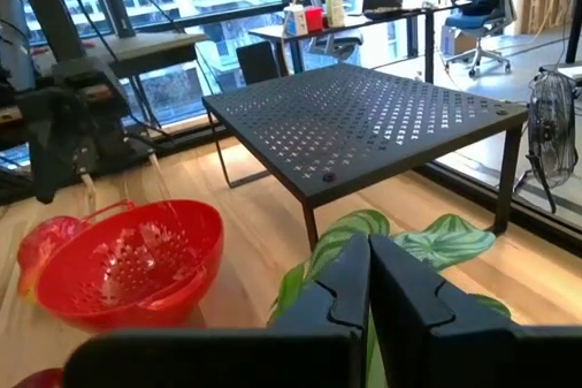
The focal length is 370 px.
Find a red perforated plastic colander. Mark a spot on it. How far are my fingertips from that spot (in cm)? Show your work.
Where the fingertips would meet: at (373, 247), depth ≈ 10.9 cm
Red perforated plastic colander: at (124, 261), depth ≈ 34.7 cm
Ahead = object depth − fingertip depth = 34.7 − 10.9 = 23.8 cm
Right of the fingertips ≈ -21.0 cm
Down from the fingertips ≈ 5.5 cm
Distance = √(ahead² + right² + down²) = √(23.8² + (-21.0)² + 5.5²) = 32.2 cm
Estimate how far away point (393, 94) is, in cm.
39.5
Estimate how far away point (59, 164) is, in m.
0.276
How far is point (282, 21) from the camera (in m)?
2.397
